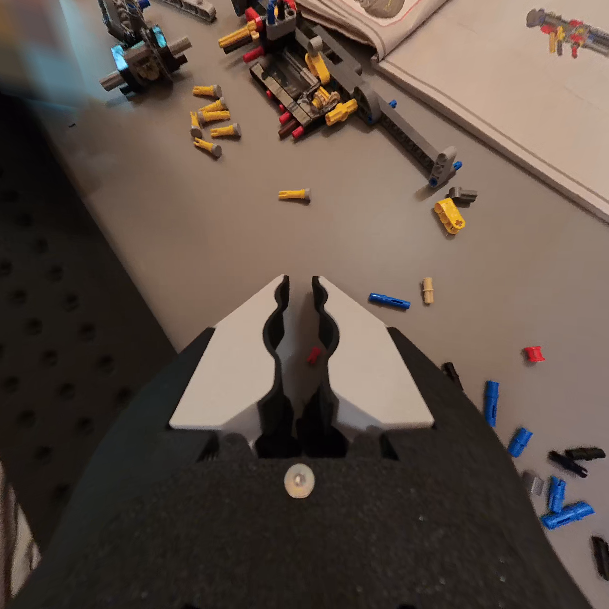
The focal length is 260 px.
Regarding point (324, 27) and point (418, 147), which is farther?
point (324, 27)

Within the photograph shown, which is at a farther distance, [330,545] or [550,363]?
[550,363]

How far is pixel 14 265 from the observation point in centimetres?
15.2

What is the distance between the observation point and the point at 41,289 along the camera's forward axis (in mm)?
148

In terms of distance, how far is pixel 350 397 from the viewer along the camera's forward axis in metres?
0.070

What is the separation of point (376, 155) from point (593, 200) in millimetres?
139

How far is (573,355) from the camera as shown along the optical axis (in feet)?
0.482

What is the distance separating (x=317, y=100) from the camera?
0.179 meters

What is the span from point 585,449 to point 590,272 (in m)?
0.102

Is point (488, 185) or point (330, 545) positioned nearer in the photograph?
point (330, 545)

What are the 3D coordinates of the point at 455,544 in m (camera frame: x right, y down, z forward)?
(0.025, 0.039, 0.042)

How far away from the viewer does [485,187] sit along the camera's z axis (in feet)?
0.559

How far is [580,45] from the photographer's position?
184 millimetres

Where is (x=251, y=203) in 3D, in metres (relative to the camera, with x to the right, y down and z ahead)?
(-0.037, -0.070, 0.177)

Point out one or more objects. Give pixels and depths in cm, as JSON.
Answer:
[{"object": "partly built grey-and-black lego assembly", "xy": [316, 89], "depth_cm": 18.2}, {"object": "small red pin", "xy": [313, 355], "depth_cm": 15.0}, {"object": "open instruction booklet", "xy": [494, 82], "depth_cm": 18.2}]

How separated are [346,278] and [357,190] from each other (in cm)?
6.4

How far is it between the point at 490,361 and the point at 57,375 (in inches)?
9.54

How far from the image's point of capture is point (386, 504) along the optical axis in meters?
0.046
